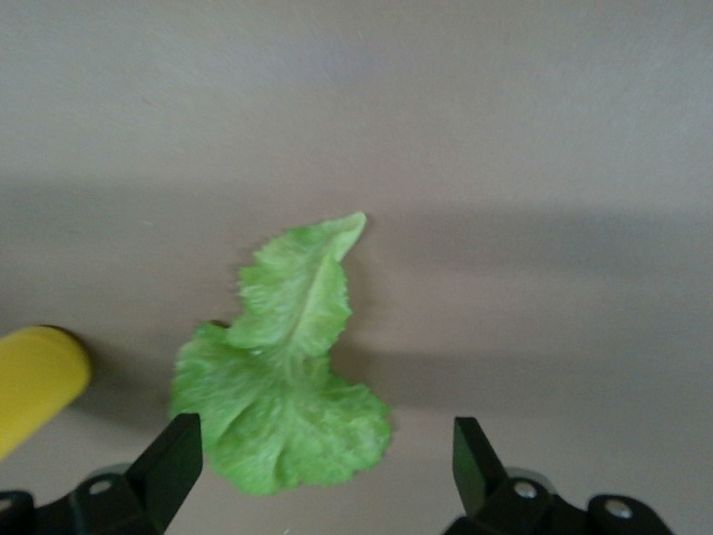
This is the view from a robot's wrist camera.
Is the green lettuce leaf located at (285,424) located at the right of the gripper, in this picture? Nope.
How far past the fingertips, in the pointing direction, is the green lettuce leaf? Approx. 6.5 cm.
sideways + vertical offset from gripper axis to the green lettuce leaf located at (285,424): 2.8 cm to the left, 3.2 cm down.
